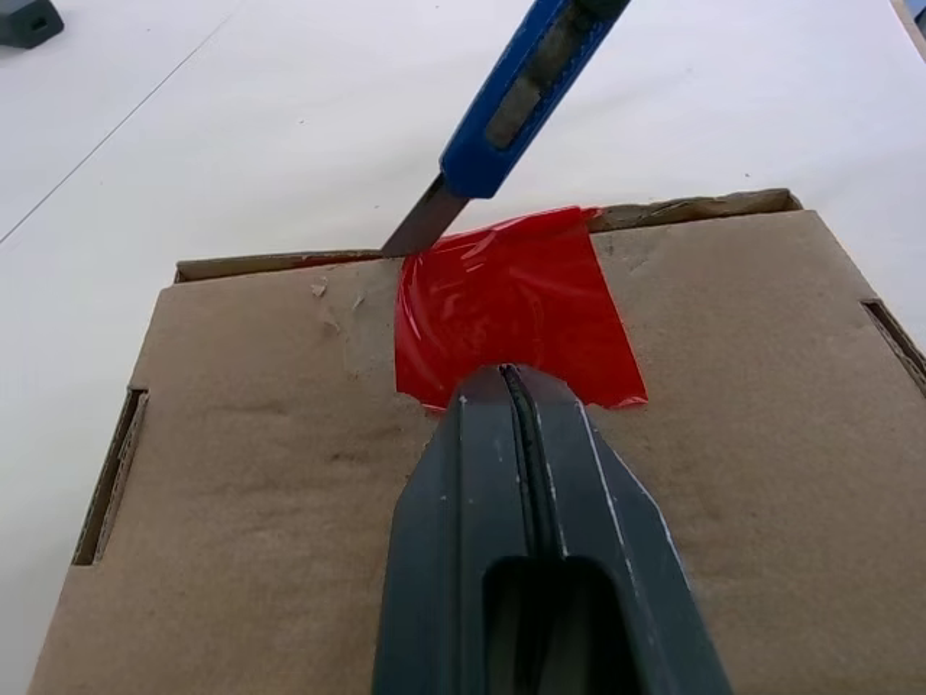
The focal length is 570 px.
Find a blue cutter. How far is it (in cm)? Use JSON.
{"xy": [560, 32], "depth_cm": 9.1}
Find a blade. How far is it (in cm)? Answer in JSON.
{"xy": [439, 206], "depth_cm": 11.8}
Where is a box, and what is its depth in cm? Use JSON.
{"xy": [226, 572], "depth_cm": 8.7}
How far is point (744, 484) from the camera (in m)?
0.090
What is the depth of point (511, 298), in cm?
11.8
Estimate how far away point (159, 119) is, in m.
0.275
